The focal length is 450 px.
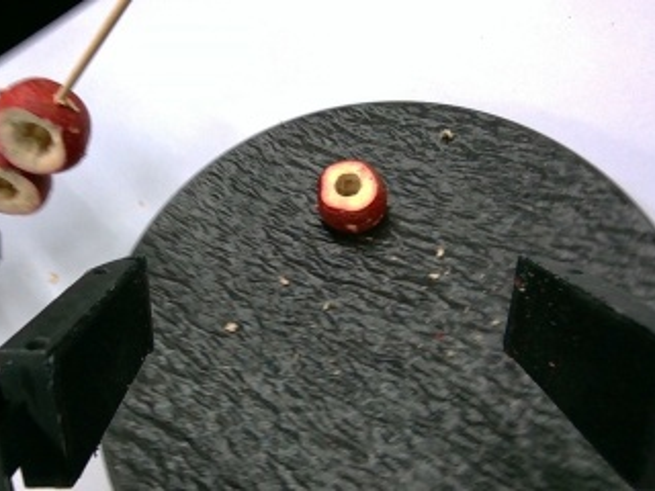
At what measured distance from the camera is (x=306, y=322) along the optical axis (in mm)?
179

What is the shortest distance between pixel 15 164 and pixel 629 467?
7.39 inches

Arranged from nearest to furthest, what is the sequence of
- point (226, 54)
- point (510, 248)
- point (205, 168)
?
point (510, 248) < point (205, 168) < point (226, 54)

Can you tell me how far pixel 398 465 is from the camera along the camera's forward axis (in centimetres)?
14.5

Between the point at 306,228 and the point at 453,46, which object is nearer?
the point at 306,228

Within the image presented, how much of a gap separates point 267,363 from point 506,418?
0.085m

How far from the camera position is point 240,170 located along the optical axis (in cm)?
21.5

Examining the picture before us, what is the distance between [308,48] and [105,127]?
0.483ft

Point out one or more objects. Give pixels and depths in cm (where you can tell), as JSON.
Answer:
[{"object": "loose fruit ring", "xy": [353, 195]}, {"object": "black plate", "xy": [265, 389], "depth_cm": 16.7}]

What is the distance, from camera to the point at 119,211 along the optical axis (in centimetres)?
24.6

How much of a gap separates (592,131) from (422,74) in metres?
0.090

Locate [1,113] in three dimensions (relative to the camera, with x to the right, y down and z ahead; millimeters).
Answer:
(-111, -45, 141)

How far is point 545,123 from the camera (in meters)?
0.219

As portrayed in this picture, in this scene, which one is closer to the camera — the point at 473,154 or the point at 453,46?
the point at 473,154

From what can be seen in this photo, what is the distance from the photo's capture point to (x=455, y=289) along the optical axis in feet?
0.572

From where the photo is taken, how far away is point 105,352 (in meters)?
0.075

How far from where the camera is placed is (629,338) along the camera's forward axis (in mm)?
72

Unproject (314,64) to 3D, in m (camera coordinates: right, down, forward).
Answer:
(-0.009, -0.114, 0.279)
